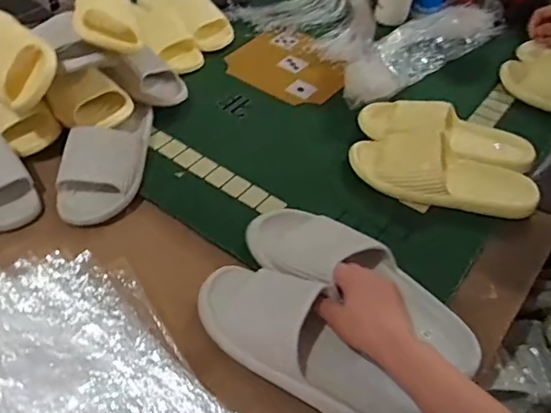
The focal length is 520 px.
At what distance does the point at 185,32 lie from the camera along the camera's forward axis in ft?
3.19

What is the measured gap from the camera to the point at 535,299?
776 mm

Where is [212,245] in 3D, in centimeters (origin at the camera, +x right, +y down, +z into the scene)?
(-8.4, 5.1, 66.4)

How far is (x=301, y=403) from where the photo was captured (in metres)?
0.54

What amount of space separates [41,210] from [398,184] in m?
0.50

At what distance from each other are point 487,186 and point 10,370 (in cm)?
65.8

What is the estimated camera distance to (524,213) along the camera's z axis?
2.525ft

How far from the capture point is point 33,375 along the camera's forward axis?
50.1 centimetres

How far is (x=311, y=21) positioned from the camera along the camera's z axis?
1115 mm

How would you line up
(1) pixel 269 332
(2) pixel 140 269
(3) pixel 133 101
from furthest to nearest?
1. (3) pixel 133 101
2. (2) pixel 140 269
3. (1) pixel 269 332

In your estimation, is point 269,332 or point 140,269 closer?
point 269,332

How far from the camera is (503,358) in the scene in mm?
713

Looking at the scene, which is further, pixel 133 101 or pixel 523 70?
pixel 523 70

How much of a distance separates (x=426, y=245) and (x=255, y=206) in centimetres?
23.0

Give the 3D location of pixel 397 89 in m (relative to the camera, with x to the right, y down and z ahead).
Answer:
(0.195, -0.192, 0.906)

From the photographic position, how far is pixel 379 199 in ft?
2.49

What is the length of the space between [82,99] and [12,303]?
0.35 metres

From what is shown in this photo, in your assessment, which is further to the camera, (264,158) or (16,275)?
(264,158)

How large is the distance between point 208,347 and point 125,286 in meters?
0.12

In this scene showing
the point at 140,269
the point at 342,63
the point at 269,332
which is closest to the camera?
the point at 269,332

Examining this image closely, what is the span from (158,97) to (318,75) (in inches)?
12.05

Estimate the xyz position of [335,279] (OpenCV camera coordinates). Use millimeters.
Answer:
(63, 81, 581)

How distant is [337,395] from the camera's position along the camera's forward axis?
1.758ft
